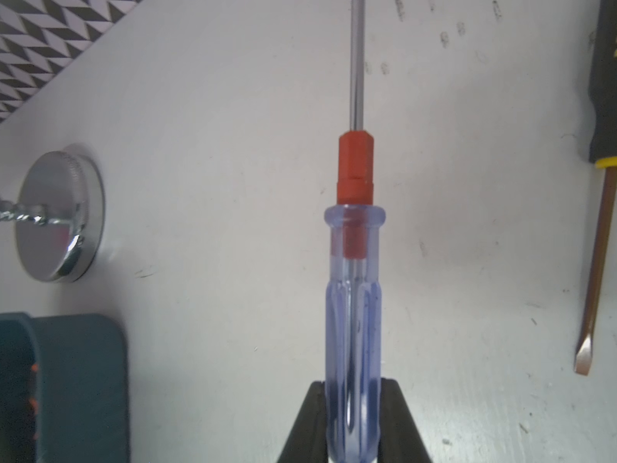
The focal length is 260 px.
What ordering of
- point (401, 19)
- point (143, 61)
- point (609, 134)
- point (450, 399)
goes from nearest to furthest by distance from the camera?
1. point (609, 134)
2. point (450, 399)
3. point (401, 19)
4. point (143, 61)

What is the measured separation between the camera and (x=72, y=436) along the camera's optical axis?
0.759 ft

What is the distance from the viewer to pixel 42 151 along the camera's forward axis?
1.330 feet

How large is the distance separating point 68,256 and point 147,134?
0.153 meters

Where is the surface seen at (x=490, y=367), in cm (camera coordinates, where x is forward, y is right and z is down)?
(13.3, 10.3, 7.1)

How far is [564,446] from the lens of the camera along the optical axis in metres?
0.114

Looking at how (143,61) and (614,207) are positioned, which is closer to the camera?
(614,207)

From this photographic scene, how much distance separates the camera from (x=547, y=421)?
119 millimetres

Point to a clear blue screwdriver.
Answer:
(354,300)

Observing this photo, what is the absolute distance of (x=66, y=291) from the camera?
349 millimetres

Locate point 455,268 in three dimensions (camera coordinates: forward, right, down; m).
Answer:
(0.145, 0.088, 0.021)

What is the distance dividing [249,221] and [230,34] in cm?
16.2

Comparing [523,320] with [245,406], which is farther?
[245,406]

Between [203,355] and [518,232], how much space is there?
25.5 centimetres

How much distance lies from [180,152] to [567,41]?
0.979 feet

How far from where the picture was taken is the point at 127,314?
28.9 cm

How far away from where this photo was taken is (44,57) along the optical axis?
395mm

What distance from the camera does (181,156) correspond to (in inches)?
10.59
